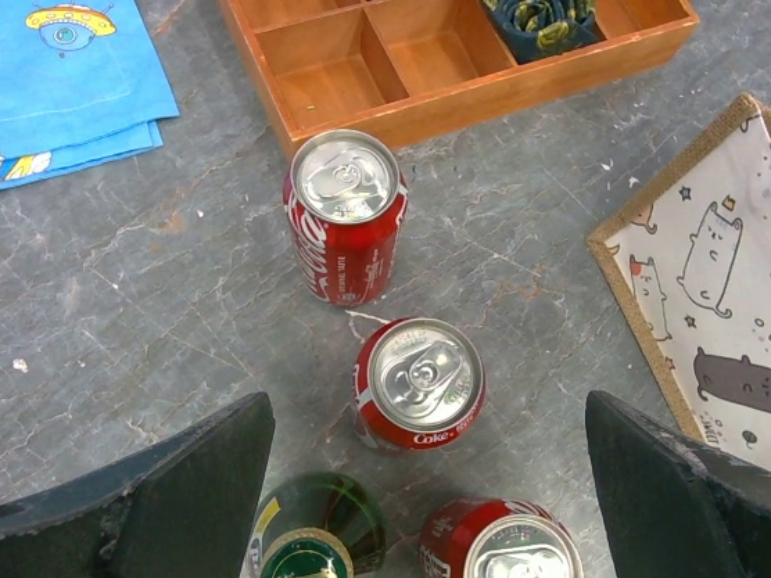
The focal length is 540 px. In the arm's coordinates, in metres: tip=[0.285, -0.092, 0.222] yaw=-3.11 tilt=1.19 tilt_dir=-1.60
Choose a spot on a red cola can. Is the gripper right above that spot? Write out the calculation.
Red cola can: pixel (501, 560)
Spot straight below the gripper: (394, 442)
Offset right in the picture ≈ 0.045 m
Offset up in the picture ≈ -0.050 m
Picture right, in the arm's axes = (cos(yaw), sin(yaw)) = (cos(-3.11), sin(-3.11)) = (-1.000, -0.032)
Picture up, in the arm's axes = (-sin(yaw), cos(yaw)) = (0.032, -1.000)
Move = offset right · picture right + offset up · picture up = 0.045 · (-1.000, -0.032) + (-0.050) · (0.032, -1.000) = (-0.047, 0.049) m
New position = tip + move = (0.285, -0.092) + (-0.047, 0.049) = (0.238, -0.043) m
Distance to move = √((-0.047)² + 0.049²) = 0.068 m
Lined up (within 0.02 m)? 0.068 ≥ 0.02, so no
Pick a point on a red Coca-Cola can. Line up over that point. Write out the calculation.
Red Coca-Cola can: pixel (344, 183)
Spot straight below the gripper: (394, 442)
Offset right in the picture ≈ -0.028 m
Offset up in the picture ≈ 0.125 m
Picture right, in the arm's axes = (cos(yaw), sin(yaw)) = (cos(-3.11), sin(-3.11)) = (-1.000, -0.032)
Picture up, in the arm's axes = (-sin(yaw), cos(yaw)) = (0.032, -1.000)
Move = offset right · picture right + offset up · picture up = -0.028 · (-1.000, -0.032) + 0.125 · (0.032, -1.000) = (0.032, -0.124) m
New position = tip + move = (0.285, -0.092) + (0.032, -0.124) = (0.317, -0.216) m
Distance to move = √(0.032² + (-0.124)²) = 0.128 m
Lined up before moving (within 0.02 m)? 0.128 ≥ 0.02, so no
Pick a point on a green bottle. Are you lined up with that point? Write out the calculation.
Green bottle: pixel (316, 553)
Spot straight below the gripper: (394, 442)
Offset right in the picture ≈ -0.028 m
Offset up in the picture ≈ -0.041 m
Picture right, in the arm's axes = (cos(yaw), sin(yaw)) = (cos(-3.11), sin(-3.11)) = (-1.000, -0.032)
Picture up, in the arm's axes = (-sin(yaw), cos(yaw)) = (0.032, -1.000)
Move = offset right · picture right + offset up · picture up = -0.028 · (-1.000, -0.032) + (-0.041) · (0.032, -1.000) = (0.027, 0.042) m
New position = tip + move = (0.285, -0.092) + (0.027, 0.042) = (0.312, -0.050) m
Distance to move = √(0.027² + 0.042²) = 0.050 m
Lined up (within 0.02 m)? 0.050 ≥ 0.02, so no
